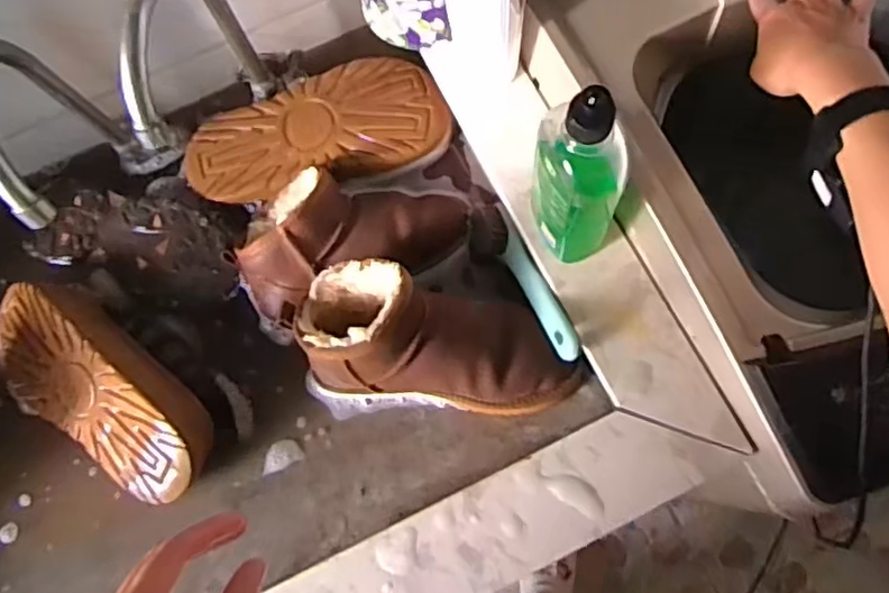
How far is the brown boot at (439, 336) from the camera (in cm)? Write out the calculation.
Opposite edges: (305, 359), (583, 366)
True span ≈ 24.0 cm
Span in the image = √((583 - 305)² + (366 - 359)²) = 278 px
Focal length ≈ 690 px
Depth = focal length × true span / span in the image = 690 × 24.0 / 278 = 59.6 cm
